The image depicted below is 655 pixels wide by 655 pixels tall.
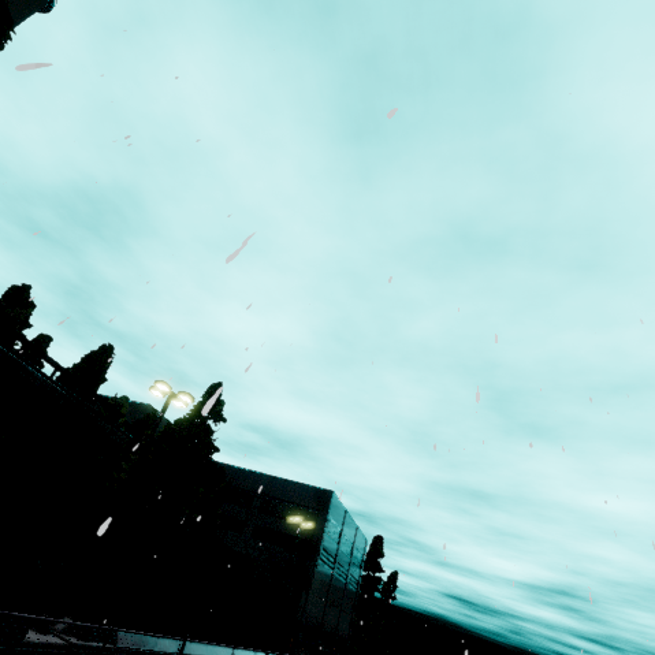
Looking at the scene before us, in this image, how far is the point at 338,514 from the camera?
54714 mm

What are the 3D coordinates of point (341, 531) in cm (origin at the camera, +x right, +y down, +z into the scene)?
(126, 2514, 5624)

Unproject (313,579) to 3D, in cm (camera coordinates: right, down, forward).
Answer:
(-177, 2592, 4697)

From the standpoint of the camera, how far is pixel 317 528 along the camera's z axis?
49.2 meters

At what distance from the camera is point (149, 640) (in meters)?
10.2

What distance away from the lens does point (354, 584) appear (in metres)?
65.5

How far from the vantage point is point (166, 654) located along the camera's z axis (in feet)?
34.8

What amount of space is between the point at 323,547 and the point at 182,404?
3507 cm

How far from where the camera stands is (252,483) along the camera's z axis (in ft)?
177

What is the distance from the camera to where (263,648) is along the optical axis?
1627 centimetres

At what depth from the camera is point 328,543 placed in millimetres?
51832

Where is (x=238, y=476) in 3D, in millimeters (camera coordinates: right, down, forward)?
(-11341, 18502, 54643)

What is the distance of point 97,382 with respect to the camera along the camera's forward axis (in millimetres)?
33028
